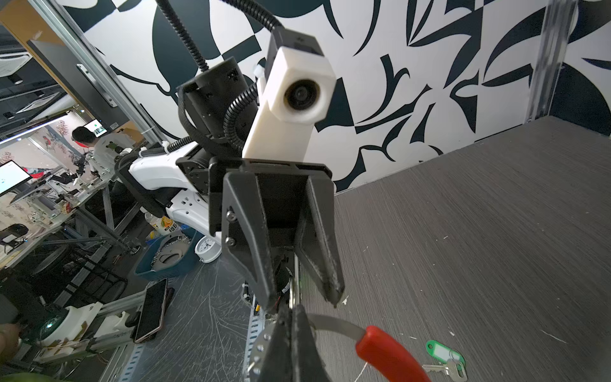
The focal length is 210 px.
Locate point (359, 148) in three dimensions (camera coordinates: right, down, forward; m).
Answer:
(0.217, -0.132, 0.682)

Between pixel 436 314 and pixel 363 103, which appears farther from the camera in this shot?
pixel 363 103

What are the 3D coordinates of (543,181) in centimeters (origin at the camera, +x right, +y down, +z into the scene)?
(52.5, -2.3, 44.6)

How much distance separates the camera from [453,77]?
1.858 ft

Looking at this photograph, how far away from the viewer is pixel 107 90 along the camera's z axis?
557 millimetres

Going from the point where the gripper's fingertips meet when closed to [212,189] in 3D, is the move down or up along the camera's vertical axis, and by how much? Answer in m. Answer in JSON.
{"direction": "up", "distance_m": 0.053}

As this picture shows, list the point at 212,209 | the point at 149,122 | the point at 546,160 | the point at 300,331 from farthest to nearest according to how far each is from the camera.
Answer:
the point at 149,122
the point at 546,160
the point at 212,209
the point at 300,331

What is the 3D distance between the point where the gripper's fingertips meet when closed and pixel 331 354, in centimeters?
38.1

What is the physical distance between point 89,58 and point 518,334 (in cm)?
98.1

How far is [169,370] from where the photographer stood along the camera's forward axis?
50.2 cm

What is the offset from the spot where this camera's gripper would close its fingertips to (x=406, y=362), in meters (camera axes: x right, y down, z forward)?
(0.058, 0.027, 0.010)

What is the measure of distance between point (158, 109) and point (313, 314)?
66.0cm

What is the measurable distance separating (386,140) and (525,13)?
377 millimetres

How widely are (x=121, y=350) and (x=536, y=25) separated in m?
1.324

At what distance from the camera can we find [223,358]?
46.7cm

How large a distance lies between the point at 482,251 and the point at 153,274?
0.900 metres

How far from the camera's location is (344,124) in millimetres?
639

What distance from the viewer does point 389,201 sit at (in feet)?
1.903

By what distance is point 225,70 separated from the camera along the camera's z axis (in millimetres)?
189

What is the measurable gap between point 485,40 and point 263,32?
1.768ft

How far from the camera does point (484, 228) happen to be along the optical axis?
42.8 cm

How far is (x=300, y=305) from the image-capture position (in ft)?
0.303

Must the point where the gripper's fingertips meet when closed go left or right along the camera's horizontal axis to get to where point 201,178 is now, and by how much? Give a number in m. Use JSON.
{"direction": "left", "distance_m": 0.120}

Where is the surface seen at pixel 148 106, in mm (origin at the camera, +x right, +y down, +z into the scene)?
(-405, -229, 606)

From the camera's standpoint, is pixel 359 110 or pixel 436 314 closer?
pixel 436 314

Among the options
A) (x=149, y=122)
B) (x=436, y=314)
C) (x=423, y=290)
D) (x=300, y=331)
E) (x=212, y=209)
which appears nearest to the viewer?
(x=300, y=331)

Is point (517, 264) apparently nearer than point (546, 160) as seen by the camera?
Yes
